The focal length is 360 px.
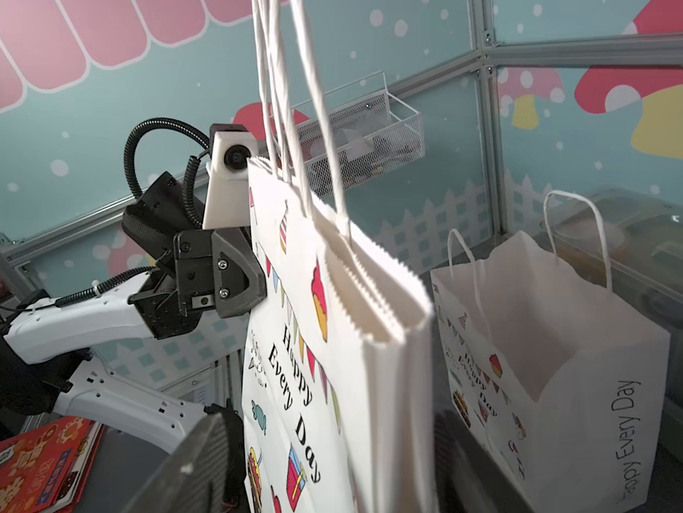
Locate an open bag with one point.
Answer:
[555, 374]

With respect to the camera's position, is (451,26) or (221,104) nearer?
(221,104)

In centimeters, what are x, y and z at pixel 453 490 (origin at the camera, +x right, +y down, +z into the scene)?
(2.6, 5.0, 8.7)

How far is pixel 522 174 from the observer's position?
2.793 ft

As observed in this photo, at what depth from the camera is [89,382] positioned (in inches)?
18.66

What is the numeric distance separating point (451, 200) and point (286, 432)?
840mm

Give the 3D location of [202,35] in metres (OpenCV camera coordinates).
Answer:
(-0.245, -0.361, 0.607)

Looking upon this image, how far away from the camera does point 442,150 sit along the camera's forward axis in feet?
2.834

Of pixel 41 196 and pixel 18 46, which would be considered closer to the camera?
pixel 18 46

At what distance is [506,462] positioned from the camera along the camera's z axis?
46.7 centimetres

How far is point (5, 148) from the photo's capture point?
22.74 inches

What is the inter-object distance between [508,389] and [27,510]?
0.854m

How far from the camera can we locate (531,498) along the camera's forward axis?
427 mm

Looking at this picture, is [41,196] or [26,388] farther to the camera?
[41,196]

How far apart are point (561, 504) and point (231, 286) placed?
1.383 ft

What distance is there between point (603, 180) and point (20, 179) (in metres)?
1.038

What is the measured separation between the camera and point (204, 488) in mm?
85

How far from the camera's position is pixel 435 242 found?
0.974 metres
